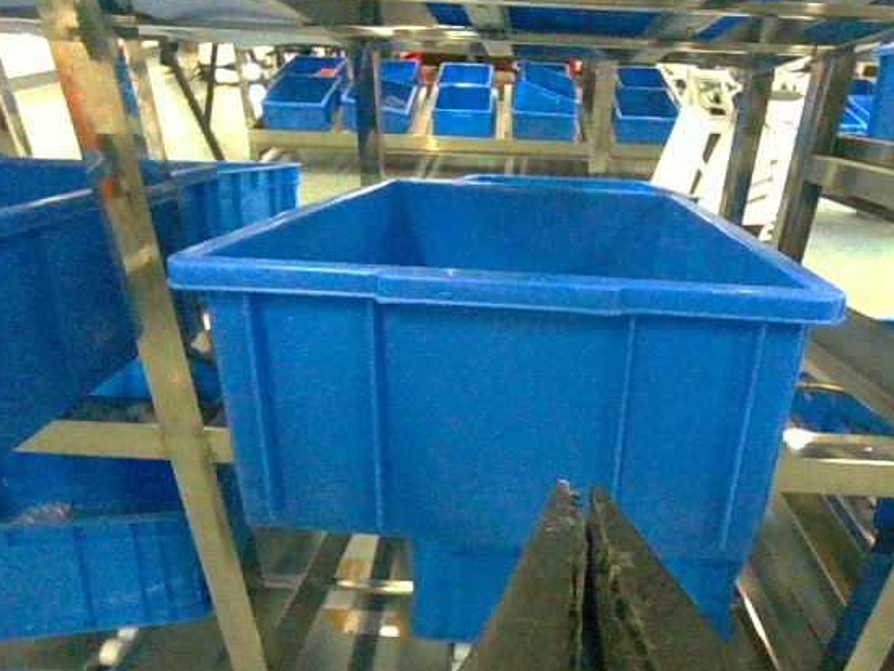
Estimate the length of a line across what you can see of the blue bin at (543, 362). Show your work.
Physical span ≈ 31.0 cm
Endpoints: (215, 338), (792, 381)
Span in pixels = √((792 − 215)² + (381 − 338)²) = 579 px
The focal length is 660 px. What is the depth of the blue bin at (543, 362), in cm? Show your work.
Distance = focal length × physical span ÷ span in pixels = 660 × 31.0 ÷ 579 = 35.3 cm
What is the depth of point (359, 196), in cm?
65.4
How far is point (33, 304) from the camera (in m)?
0.491
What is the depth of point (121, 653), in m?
0.818
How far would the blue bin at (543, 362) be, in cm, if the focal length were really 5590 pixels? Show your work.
Distance = focal length × physical span ÷ span in pixels = 5590 × 31.0 ÷ 579 = 299.3 cm
